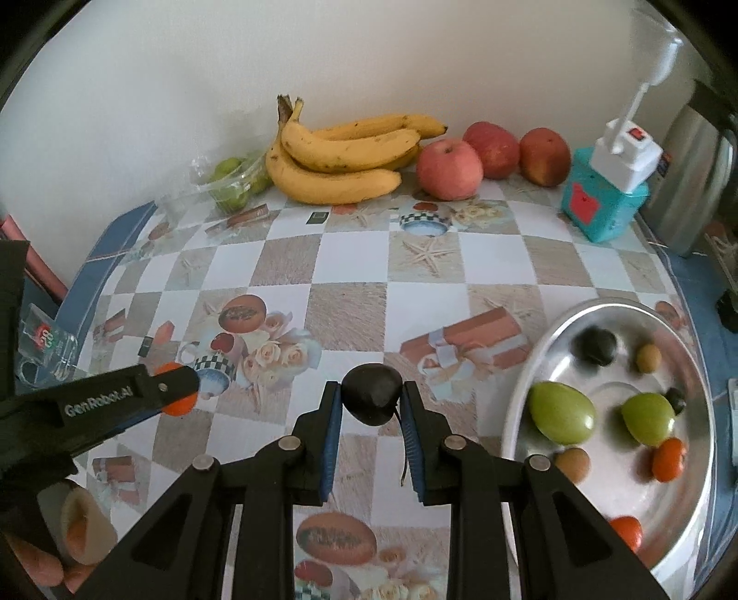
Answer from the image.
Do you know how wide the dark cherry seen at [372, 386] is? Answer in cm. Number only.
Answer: 2.4
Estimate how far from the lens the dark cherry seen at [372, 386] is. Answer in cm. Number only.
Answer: 11.2
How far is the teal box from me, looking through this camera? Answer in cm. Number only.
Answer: 20.6
